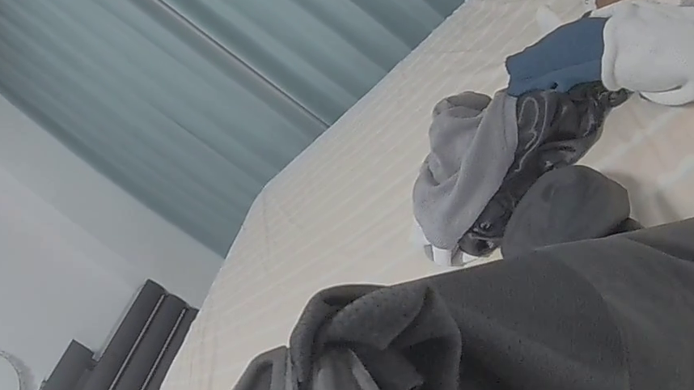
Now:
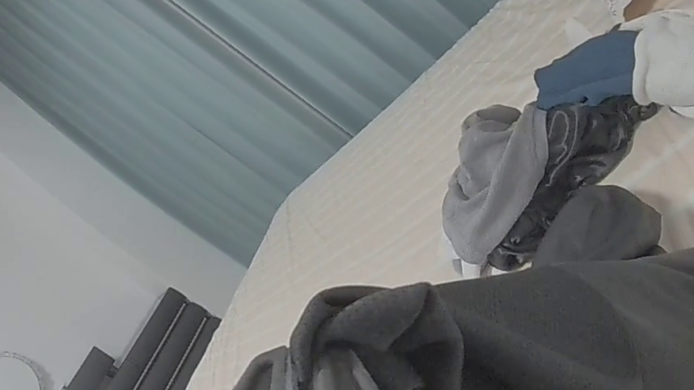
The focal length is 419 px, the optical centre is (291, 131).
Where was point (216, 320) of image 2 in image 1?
[194, 311]
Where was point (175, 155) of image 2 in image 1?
[151, 146]
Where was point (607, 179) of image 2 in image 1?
[577, 162]
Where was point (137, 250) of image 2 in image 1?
[115, 242]
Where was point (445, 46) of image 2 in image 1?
[421, 36]
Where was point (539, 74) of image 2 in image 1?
[510, 62]
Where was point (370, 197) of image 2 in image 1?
[344, 186]
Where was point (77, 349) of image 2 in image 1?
[56, 342]
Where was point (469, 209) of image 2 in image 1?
[439, 195]
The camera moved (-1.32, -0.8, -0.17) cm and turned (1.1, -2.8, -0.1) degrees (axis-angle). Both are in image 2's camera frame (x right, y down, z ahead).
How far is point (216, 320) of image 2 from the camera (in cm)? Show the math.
Match in image 1: (194, 311)
Lens distortion: too large to triangulate
Estimated depth ≈ 284.8 cm
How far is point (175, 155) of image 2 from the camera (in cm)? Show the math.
Match in image 1: (151, 146)
Lens distortion: small
Without the rotation = (151, 146) rotated by (-1.1, 2.8, 0.1) degrees = (173, 154)
Disparity in x = 173 − 175 = -2 px, too small to triangulate
Estimated depth ≈ 270.5 cm
